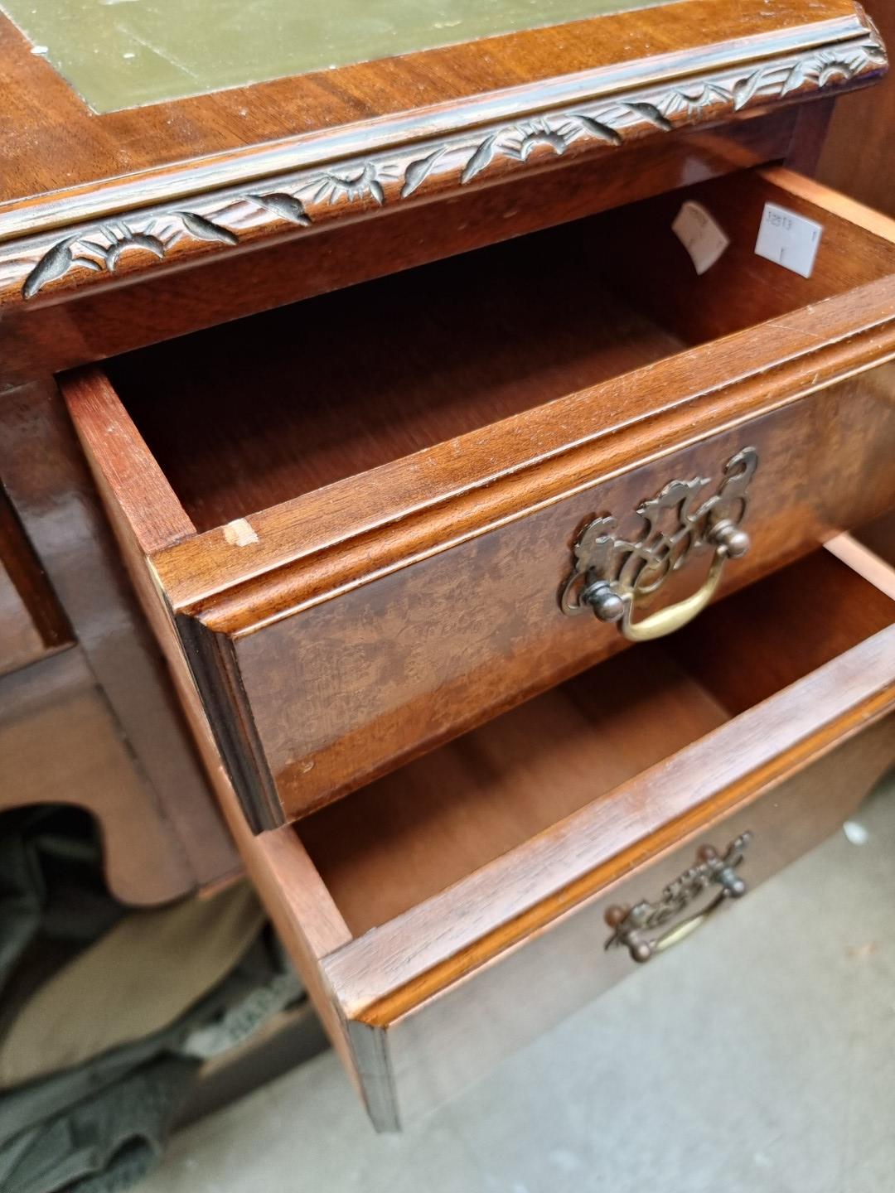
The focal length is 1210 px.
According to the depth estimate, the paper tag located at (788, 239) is 63.5 cm from the camera.
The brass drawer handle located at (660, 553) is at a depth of 55.8 cm.
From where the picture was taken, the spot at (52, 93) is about 50.9 cm away.
